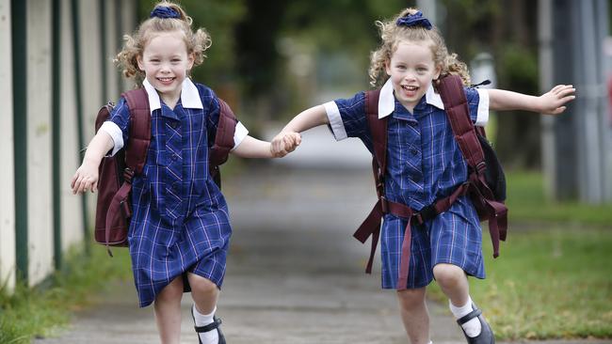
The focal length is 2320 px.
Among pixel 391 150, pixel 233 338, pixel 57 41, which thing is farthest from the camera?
pixel 57 41

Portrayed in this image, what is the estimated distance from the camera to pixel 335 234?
24.2 metres

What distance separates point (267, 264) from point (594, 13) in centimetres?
1007

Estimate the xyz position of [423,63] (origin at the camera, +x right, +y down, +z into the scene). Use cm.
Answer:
(50, -46, 979)

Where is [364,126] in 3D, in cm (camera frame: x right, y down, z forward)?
(26, -20, 1021)

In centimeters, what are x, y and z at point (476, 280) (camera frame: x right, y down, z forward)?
(120, 76, 1627)

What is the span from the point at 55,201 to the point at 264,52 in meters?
39.4

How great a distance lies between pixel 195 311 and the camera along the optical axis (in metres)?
10.1

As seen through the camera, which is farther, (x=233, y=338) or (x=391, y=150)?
(x=233, y=338)

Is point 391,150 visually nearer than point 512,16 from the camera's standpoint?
Yes

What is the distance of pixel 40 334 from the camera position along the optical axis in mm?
12055

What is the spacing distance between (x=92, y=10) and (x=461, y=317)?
9291 millimetres

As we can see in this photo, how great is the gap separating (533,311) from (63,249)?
4.03 metres

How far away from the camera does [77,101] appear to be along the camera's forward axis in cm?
1752

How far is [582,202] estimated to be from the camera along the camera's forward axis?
28.5 meters

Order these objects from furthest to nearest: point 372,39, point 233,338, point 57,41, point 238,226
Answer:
point 372,39 → point 238,226 → point 57,41 → point 233,338

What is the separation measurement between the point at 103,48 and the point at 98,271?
3.68m

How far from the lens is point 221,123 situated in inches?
393

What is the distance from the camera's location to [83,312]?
13969 mm

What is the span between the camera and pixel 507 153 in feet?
136

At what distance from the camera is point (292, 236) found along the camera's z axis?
23766mm

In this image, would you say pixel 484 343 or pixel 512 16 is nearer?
pixel 484 343

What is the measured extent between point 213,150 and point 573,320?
3.75 m
